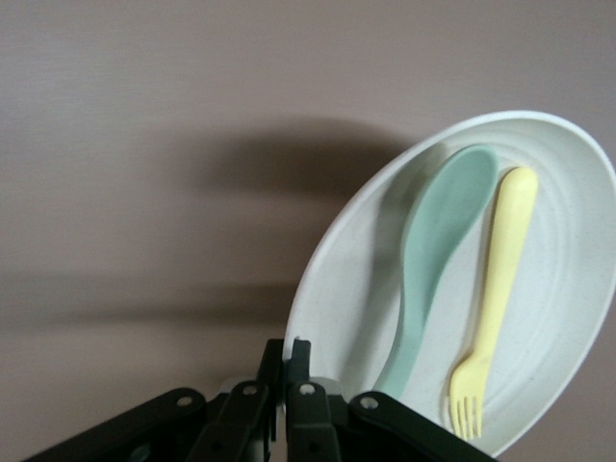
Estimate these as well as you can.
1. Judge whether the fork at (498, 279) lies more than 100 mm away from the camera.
Yes
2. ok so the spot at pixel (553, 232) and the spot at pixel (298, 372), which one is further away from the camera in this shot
Looking at the spot at pixel (553, 232) and the spot at pixel (298, 372), the one further back is the spot at pixel (553, 232).
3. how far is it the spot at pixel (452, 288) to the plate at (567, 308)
A straight line from the spot at pixel (452, 288) to the plate at (567, 308) would be 85 mm long.
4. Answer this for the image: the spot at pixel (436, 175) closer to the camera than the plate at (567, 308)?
Yes
